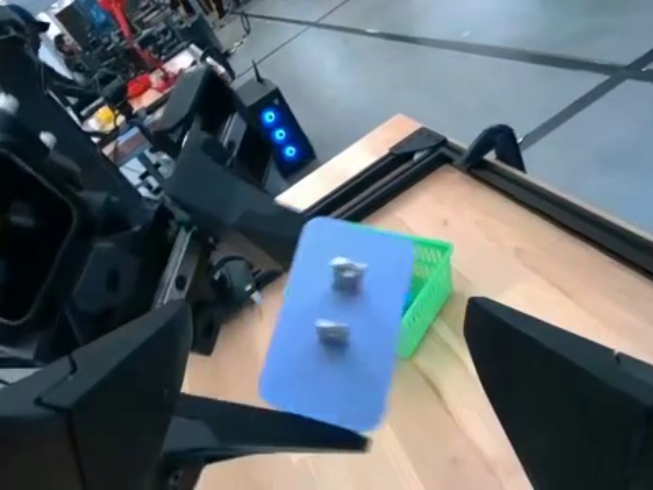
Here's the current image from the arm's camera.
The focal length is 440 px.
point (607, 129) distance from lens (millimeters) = 1715
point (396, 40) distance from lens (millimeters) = 3339
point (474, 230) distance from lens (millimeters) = 497
